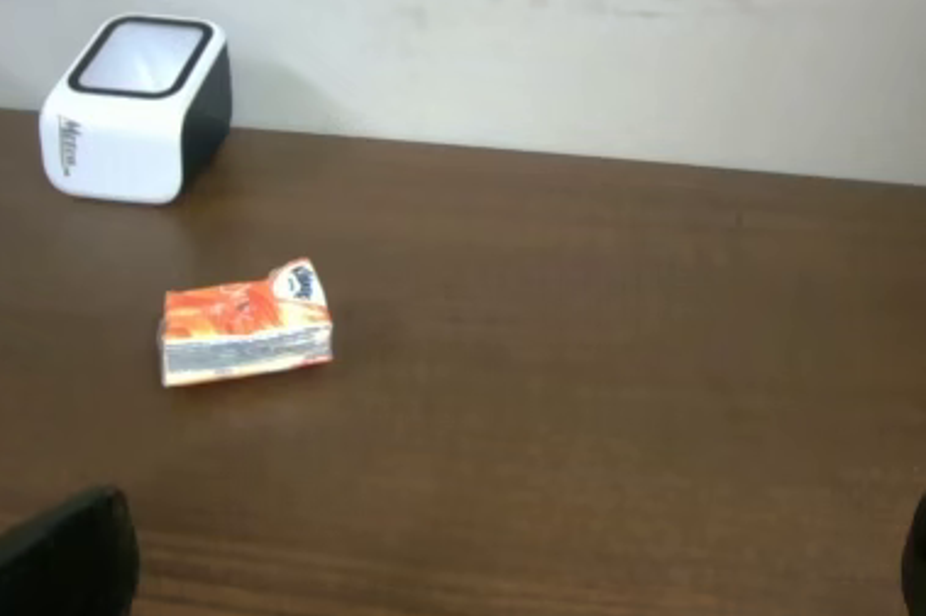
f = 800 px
How far are the fingers' ends from the orange-red snack packet?
Answer:
approx. 28.7 centimeters
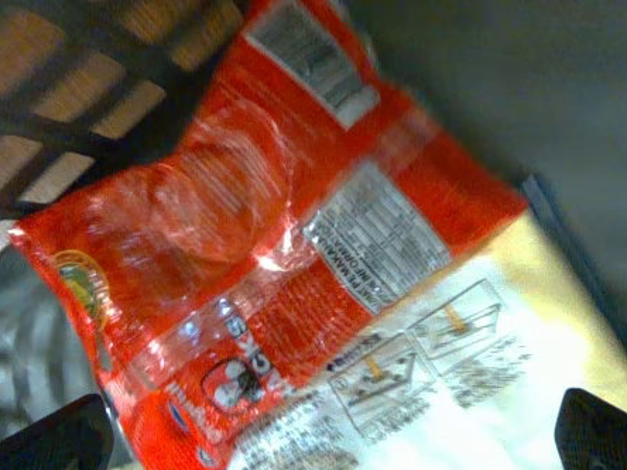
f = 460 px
How far are the fingers' ends from the orange-red snack packet?
Answer:
approx. 7.0 centimeters
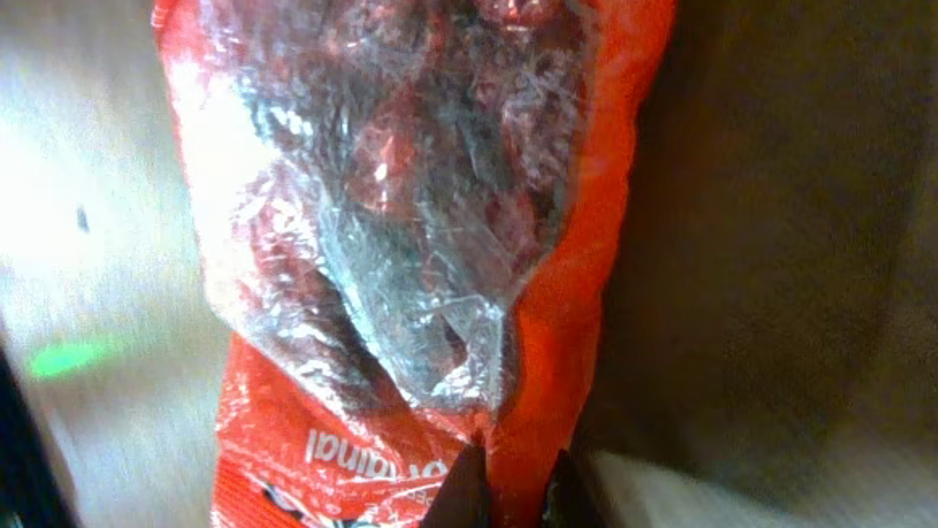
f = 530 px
How far are the fingers' ends from the orange-red snack packet?
Answer:
approx. 6.3 centimeters
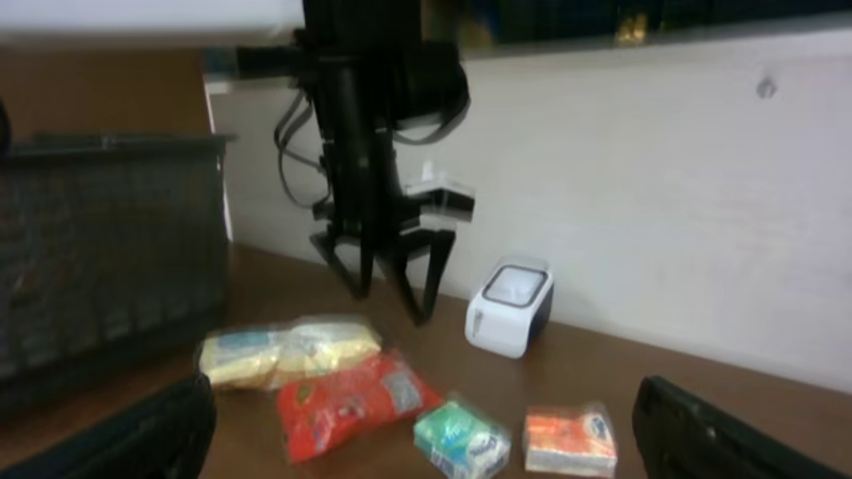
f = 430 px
How far are the fingers' ends from the orange-red snack packet at (338, 405)?
Answer:
approx. 35.2 centimeters
